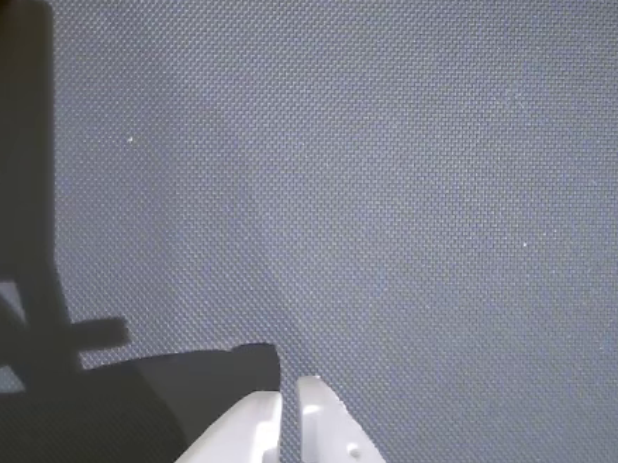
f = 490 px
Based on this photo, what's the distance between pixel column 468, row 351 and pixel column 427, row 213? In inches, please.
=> ~1.4 inches
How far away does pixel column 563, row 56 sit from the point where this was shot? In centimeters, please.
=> ~13.6 centimeters
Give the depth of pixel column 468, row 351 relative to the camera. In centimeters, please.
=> ~13.3 centimeters
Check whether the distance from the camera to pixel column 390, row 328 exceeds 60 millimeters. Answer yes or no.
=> yes
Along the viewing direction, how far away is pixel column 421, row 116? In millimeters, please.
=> ~128 millimeters
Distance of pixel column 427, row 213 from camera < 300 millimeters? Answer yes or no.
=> yes
